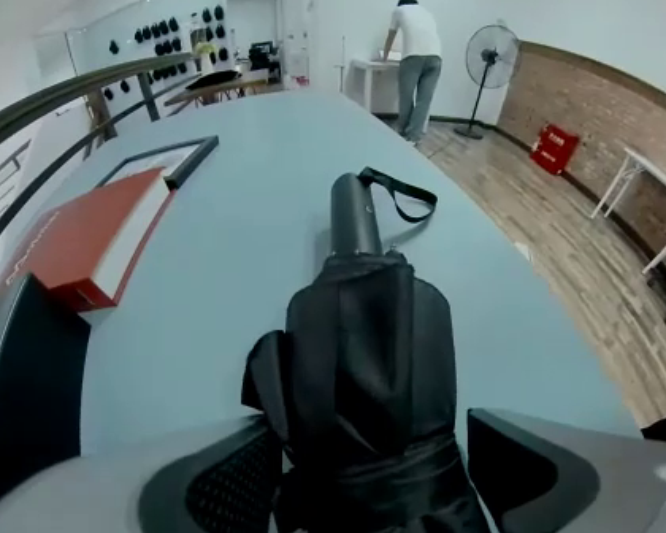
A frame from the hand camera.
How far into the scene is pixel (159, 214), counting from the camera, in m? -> The range from the camera to pixel (159, 214) is 0.242 meters.
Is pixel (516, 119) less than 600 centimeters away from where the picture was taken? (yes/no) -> yes
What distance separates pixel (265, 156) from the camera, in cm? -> From the viewpoint of this photo, pixel (265, 156) is 32.5 centimeters away.
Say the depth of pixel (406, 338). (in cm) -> Pixel (406, 338) has a depth from the camera of 6.5 centimeters.
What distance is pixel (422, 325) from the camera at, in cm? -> The range from the camera to pixel (422, 325) is 7.3 centimeters.
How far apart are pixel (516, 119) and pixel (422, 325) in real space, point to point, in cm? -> The Euclidean distance from pixel (516, 119) to pixel (422, 325) measures 422.7 centimeters.
